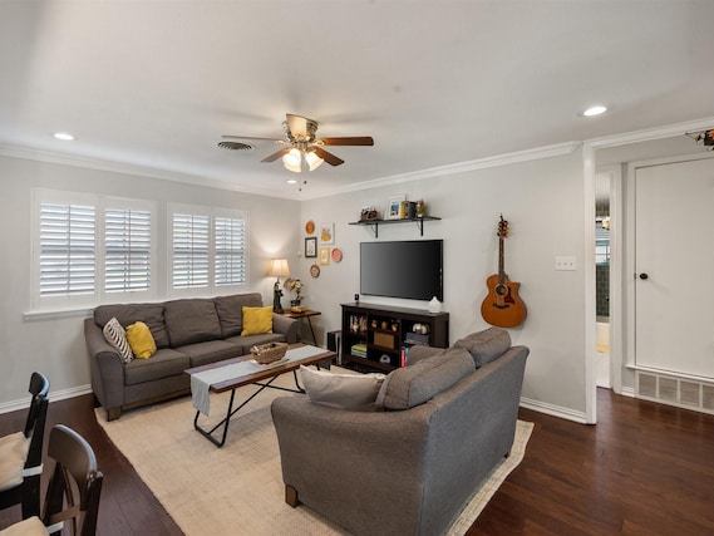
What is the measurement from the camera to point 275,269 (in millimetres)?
5250

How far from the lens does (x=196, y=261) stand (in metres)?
4.64

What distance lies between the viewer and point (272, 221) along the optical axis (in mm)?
5468

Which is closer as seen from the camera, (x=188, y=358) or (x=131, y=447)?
(x=131, y=447)

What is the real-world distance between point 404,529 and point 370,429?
45 cm

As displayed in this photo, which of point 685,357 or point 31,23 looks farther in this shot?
point 685,357

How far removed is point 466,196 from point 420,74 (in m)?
2.11

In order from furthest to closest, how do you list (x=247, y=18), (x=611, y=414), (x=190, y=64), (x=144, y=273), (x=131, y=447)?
(x=144, y=273) → (x=611, y=414) → (x=131, y=447) → (x=190, y=64) → (x=247, y=18)

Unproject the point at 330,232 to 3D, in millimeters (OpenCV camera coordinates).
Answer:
(-399, -528, 5350)

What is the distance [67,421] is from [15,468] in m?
2.11

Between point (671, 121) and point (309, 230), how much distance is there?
4.32 meters

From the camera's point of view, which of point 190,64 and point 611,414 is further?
point 611,414

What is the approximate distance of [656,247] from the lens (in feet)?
12.2

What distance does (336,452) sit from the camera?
1.74 m

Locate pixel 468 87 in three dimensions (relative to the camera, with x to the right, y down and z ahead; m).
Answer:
(0.69, -1.11, 2.21)

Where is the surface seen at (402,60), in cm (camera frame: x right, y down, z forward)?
(24, -110, 191)

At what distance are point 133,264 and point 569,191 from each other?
4.64 meters

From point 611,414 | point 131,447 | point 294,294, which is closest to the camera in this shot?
point 131,447

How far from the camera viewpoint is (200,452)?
8.61ft

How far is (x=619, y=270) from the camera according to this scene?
12.8 ft

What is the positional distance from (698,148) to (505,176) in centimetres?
174

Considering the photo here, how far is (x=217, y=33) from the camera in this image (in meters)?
1.66

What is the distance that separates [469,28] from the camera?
1.64m
